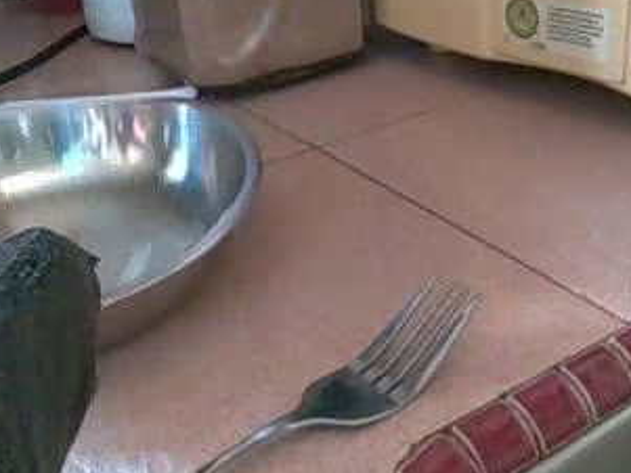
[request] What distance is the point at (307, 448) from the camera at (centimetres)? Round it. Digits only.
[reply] 22
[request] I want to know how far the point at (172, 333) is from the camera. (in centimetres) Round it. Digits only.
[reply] 27
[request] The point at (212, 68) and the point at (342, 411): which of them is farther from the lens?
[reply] point at (212, 68)
